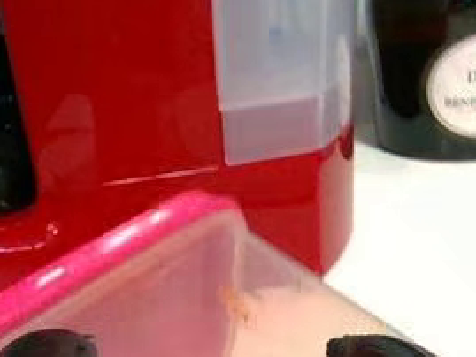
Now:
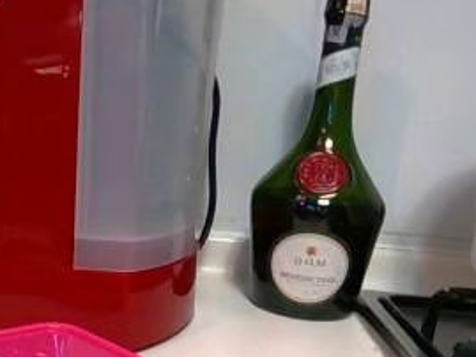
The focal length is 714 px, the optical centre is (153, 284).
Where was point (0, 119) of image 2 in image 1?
out of view
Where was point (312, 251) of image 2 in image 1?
out of view
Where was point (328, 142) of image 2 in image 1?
out of view
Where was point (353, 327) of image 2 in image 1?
out of view
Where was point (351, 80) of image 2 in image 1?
out of view
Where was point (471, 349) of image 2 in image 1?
on the gripper
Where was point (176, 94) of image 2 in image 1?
out of view
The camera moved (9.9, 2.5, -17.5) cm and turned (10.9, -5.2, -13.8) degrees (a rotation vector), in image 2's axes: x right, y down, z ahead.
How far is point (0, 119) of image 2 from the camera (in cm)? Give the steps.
Same point in image 1: out of view, so can't triangulate
Estimated depth ~ 40.5 cm
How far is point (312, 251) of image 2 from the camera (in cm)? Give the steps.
Same point in image 1: out of view, so can't triangulate
Estimated depth ~ 52.4 cm
